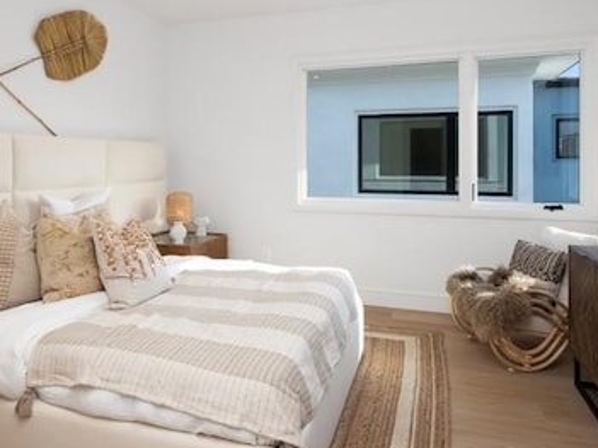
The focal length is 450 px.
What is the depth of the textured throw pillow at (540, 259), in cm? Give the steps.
Edge pixels: (511, 253), (565, 269)
Real size ≈ 38.1 cm
Size in the image = √((565 − 511)² + (269 − 253)²) = 56 px
Distance from the camera = focal length × real size ÷ size in the image = 450 × 38.1 ÷ 56 = 306.2 cm
